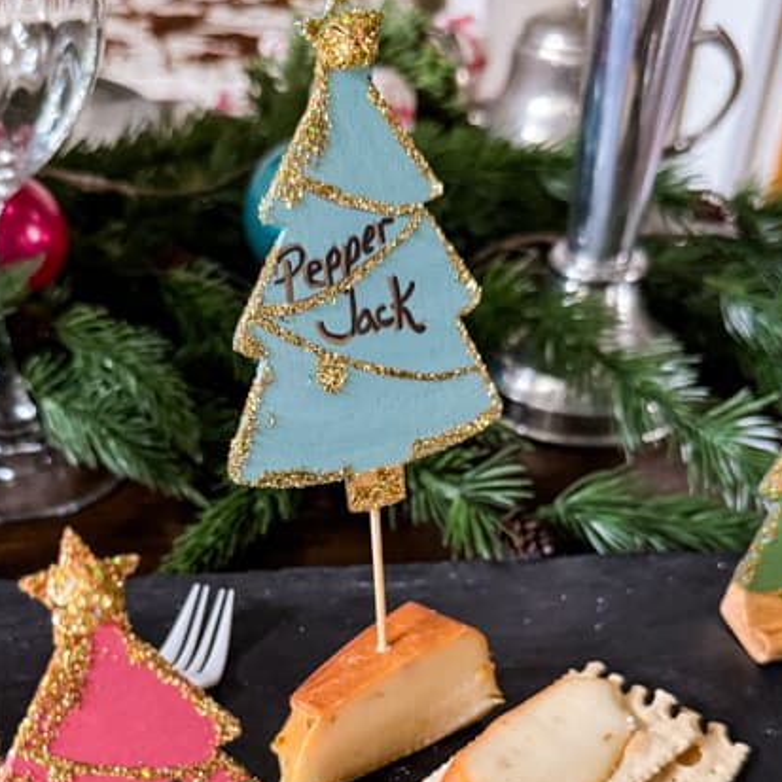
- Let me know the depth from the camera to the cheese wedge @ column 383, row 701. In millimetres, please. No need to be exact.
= 344
